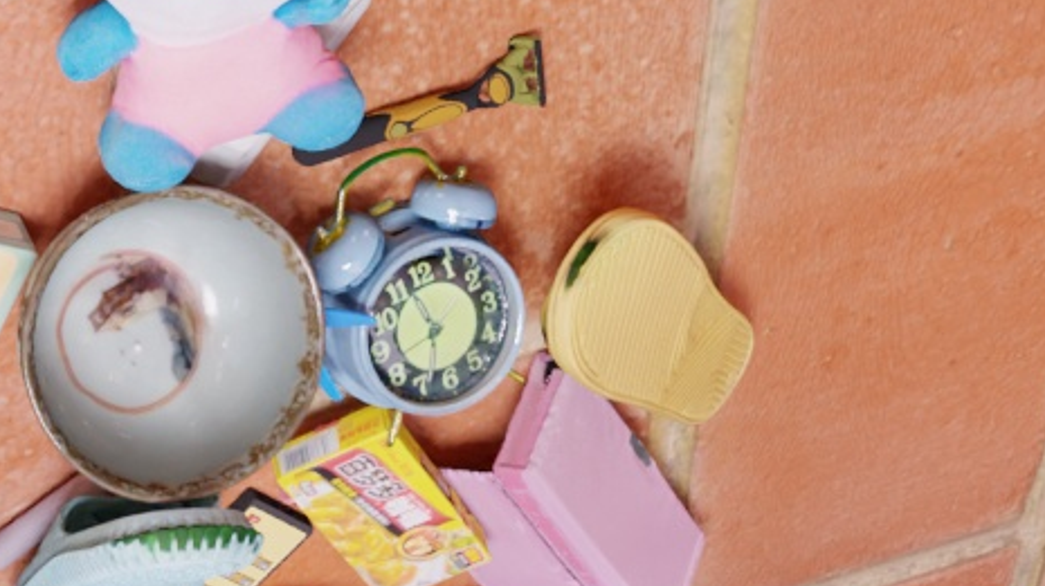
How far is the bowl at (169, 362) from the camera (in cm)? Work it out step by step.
Endpoints: (169, 187), (169, 500)
True size ~ 16.1 cm
Apparent size = 500 - 187 = 313 px
Focal length ~ 2060 px
Distance = focal length * true size / apparent size = 2060 * 16.1 / 313 = 106.0 cm
